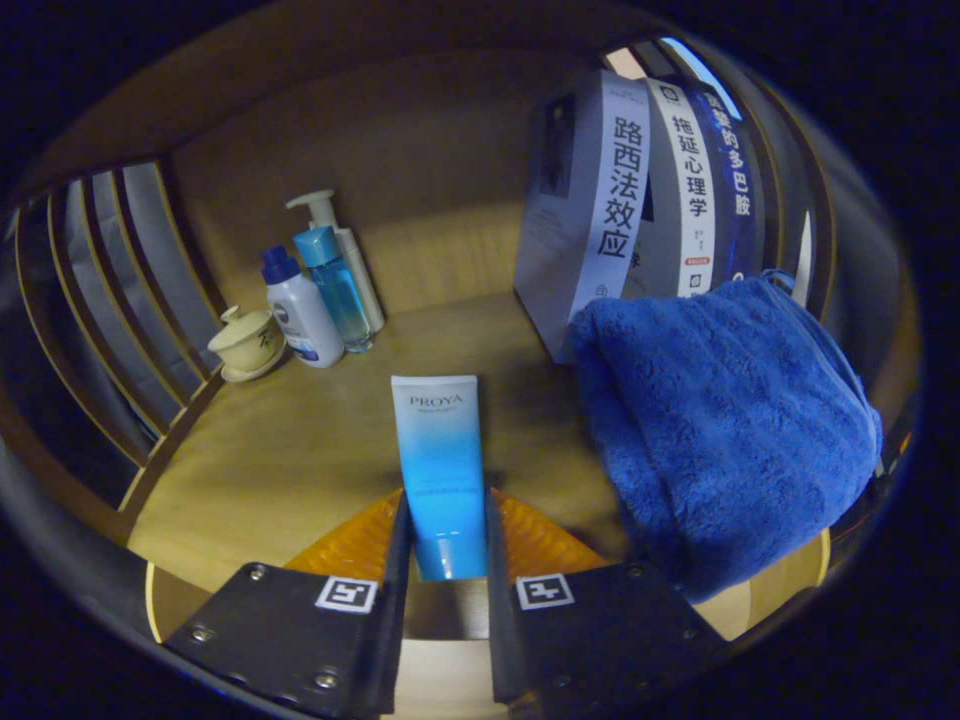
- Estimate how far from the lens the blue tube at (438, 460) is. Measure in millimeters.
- 124 millimeters
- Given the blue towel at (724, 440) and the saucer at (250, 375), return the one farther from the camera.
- the saucer
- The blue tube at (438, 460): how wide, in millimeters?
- 31 millimeters
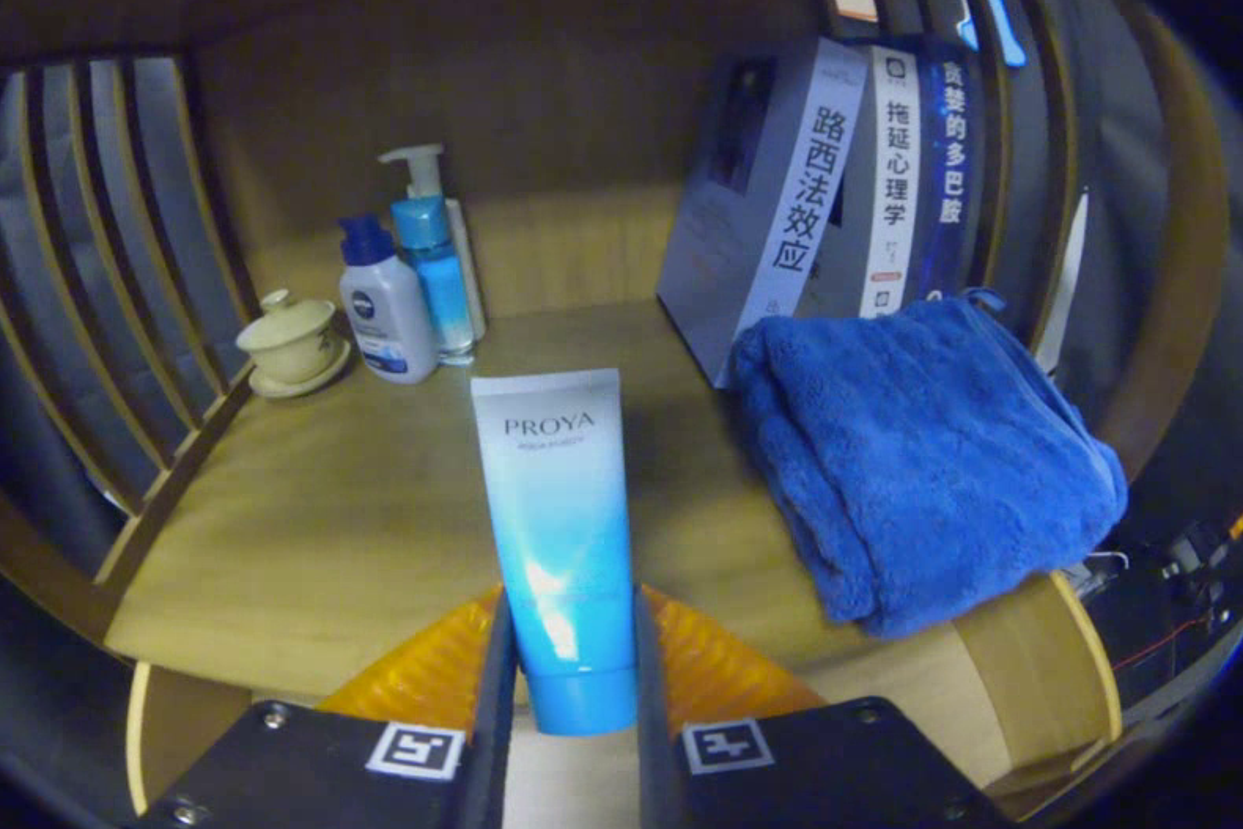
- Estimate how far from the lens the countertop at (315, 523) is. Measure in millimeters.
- 250 millimeters
